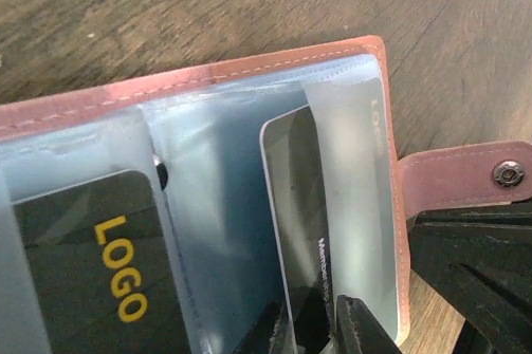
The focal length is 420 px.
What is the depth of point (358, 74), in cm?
10.8
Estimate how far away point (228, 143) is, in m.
0.080
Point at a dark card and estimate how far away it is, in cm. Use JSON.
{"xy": [93, 242], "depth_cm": 5.9}
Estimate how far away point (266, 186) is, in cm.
8.7
